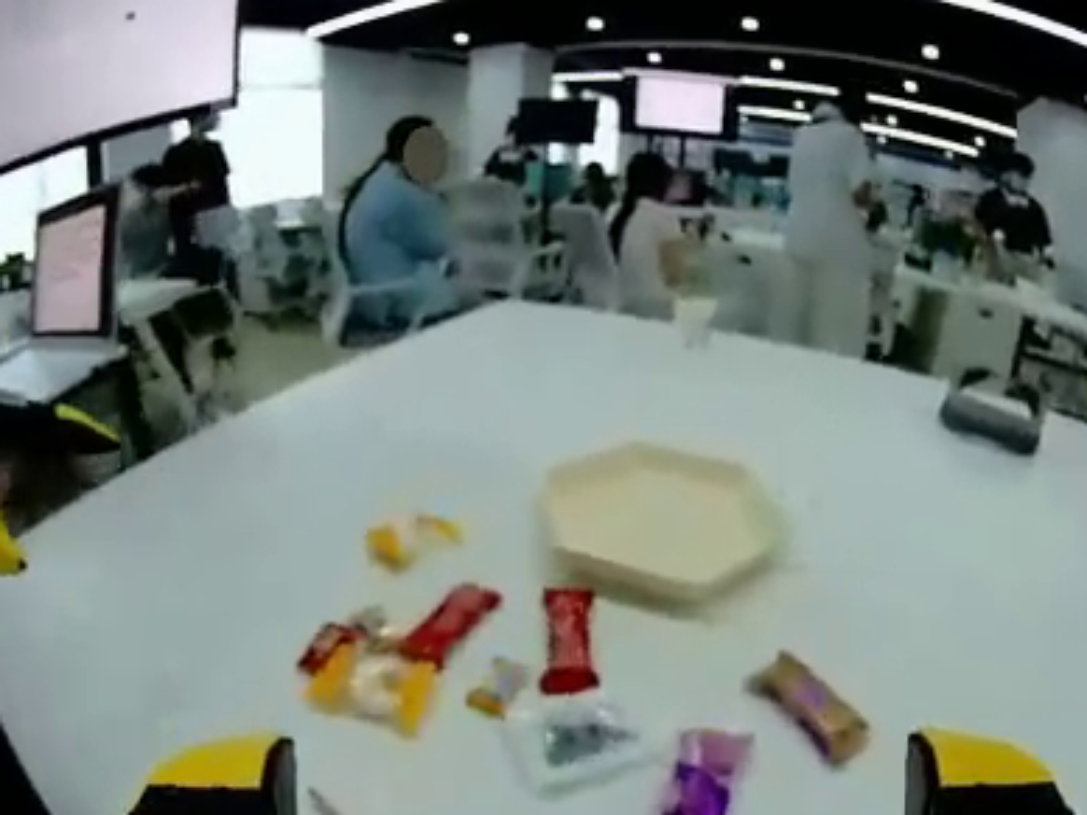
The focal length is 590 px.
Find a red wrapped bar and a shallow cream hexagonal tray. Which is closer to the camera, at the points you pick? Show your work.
Red wrapped bar: pixel (570, 639), depth ≈ 37.6 cm
Shallow cream hexagonal tray: pixel (662, 525), depth ≈ 51.5 cm
Compare the depths: 37.6 < 51.5
Closer: red wrapped bar
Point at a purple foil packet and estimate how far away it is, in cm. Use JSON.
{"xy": [696, 785], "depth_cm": 27.6}
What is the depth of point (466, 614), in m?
0.393
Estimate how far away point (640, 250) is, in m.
2.353
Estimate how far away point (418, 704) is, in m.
0.323
